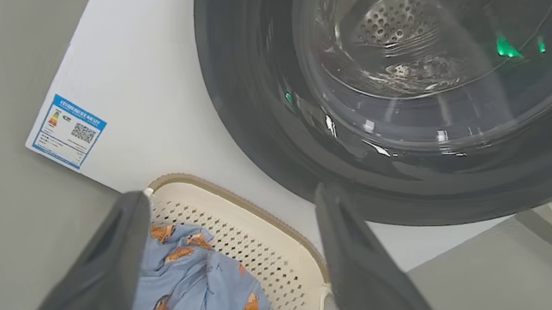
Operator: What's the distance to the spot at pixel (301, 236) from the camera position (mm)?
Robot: 598
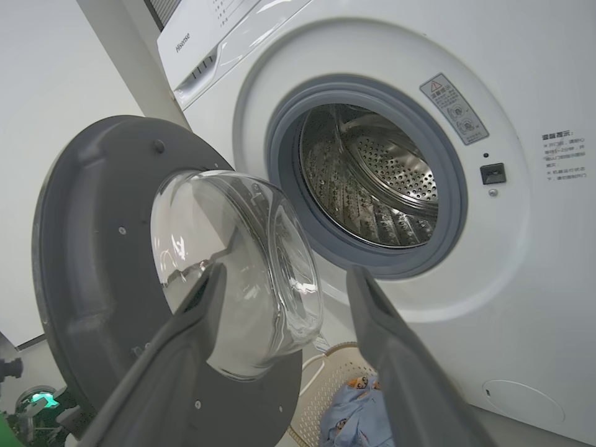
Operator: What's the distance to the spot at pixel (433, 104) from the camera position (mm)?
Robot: 322
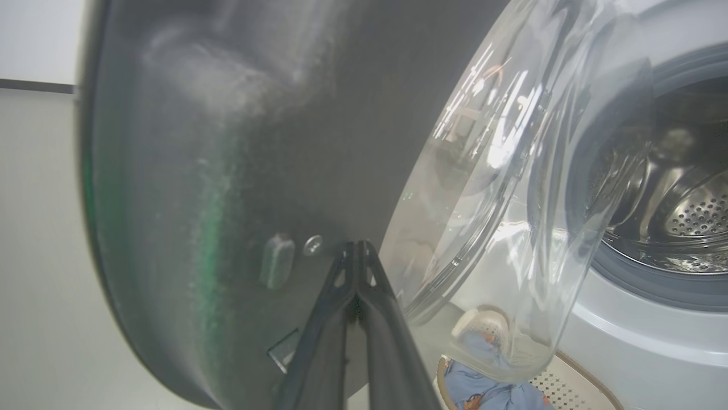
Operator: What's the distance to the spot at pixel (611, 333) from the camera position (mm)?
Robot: 419
